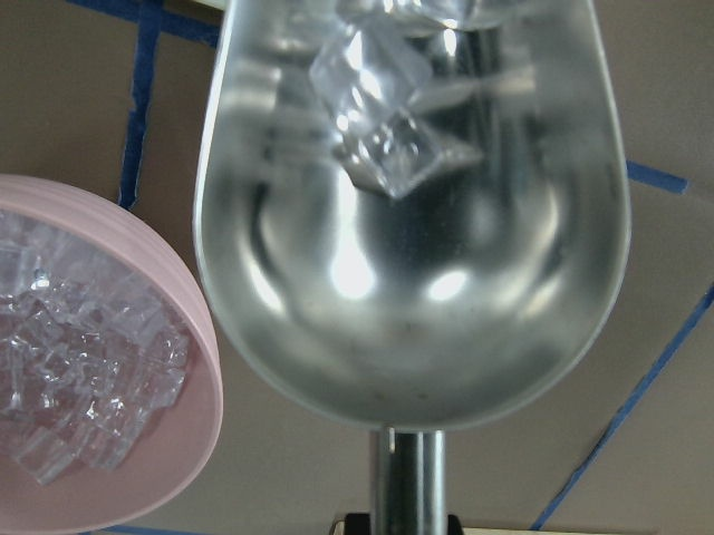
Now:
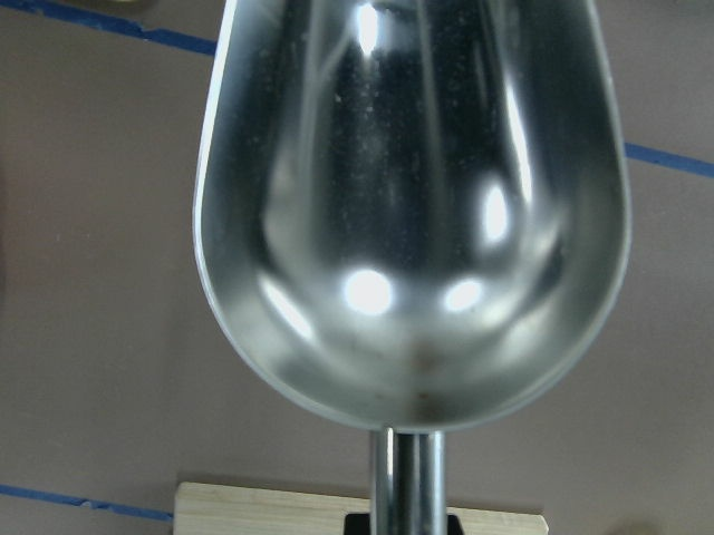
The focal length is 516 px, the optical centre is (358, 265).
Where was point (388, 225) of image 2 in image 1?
moved
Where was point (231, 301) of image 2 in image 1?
moved
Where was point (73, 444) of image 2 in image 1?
[236, 495]
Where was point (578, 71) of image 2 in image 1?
moved
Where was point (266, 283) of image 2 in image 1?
moved
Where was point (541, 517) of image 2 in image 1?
out of view
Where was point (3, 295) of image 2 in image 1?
hidden
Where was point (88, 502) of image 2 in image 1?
out of view
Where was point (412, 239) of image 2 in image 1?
moved
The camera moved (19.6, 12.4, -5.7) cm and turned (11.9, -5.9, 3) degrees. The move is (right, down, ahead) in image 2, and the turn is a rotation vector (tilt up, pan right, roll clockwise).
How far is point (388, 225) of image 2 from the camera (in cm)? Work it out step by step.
Match in image 1: it moved, so can't triangulate
Depth: about 12.3 cm
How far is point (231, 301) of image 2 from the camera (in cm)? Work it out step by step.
Match in image 1: it moved, so can't triangulate
Depth: about 12.0 cm
